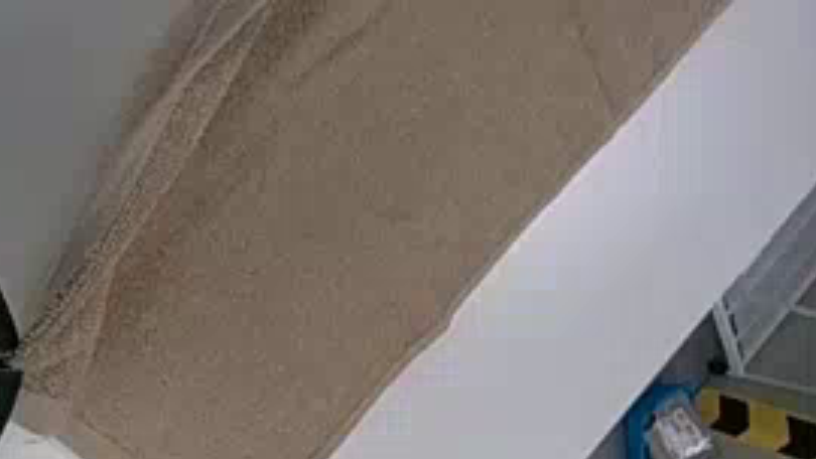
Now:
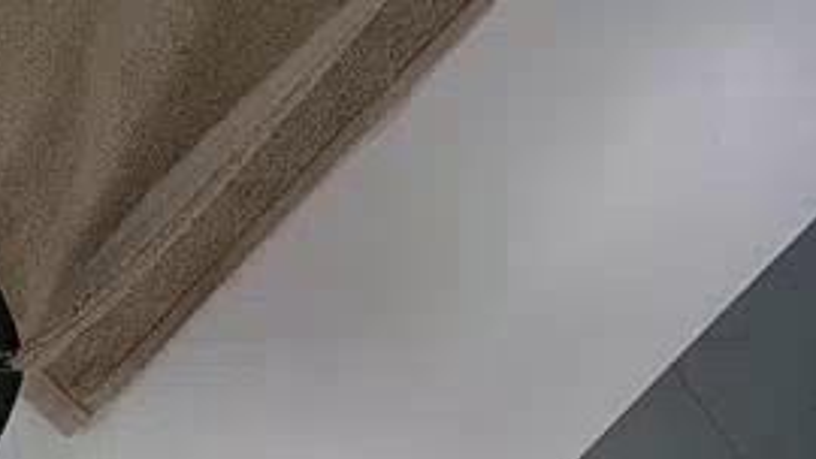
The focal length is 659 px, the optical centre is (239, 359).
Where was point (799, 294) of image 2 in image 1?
hidden
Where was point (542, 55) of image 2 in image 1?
[532, 293]
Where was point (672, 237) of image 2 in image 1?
[588, 391]
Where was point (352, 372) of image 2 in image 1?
out of view
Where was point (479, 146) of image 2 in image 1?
[493, 350]
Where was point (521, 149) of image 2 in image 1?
[515, 349]
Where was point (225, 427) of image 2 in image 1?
out of view
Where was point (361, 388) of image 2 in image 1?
out of view
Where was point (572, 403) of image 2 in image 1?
out of view
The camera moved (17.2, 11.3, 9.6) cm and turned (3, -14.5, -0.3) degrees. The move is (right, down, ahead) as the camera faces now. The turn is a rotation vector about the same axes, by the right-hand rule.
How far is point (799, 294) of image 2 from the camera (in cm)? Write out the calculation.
Same point in image 1: hidden, so can't triangulate
Depth by eye ≈ 136.9 cm
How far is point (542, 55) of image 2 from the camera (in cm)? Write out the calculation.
Same point in image 1: (532, 293)
Lens distortion: small
With the camera's turn undone = (532, 293) rotated by (-3, 14.5, 0.3) degrees = (761, 322)
Disparity in y = 322 − 55 = 267 px
Pixels from centre = 322 − 359 = -37 px
Depth = (focal length × move down − pixels from centre × move ahead) ÷ disparity = (659 × 11.3 − (-37) × 9.6) ÷ 267 = (7446.7 − (-355.2)) ÷ 267 = 7801.9 ÷ 267 = 29.2 cm
